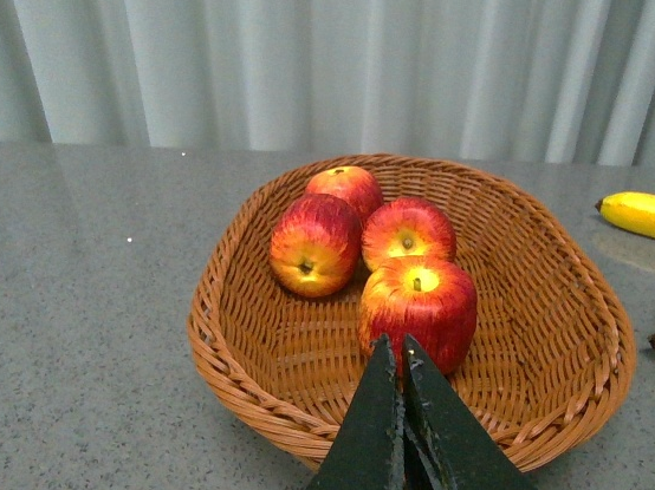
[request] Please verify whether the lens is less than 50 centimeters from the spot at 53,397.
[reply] yes
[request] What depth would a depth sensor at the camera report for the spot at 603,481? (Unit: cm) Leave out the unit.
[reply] 23.2
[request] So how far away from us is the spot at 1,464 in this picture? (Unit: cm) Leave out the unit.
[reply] 24.6
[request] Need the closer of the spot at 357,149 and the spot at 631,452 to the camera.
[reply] spot at 631,452
